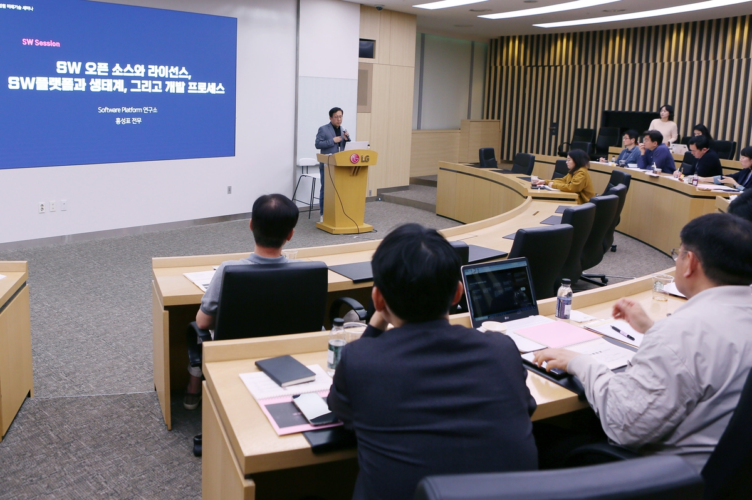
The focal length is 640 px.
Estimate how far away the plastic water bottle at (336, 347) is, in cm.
214.8
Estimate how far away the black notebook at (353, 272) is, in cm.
360.0
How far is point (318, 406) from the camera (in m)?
1.84
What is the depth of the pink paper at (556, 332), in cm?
257.4
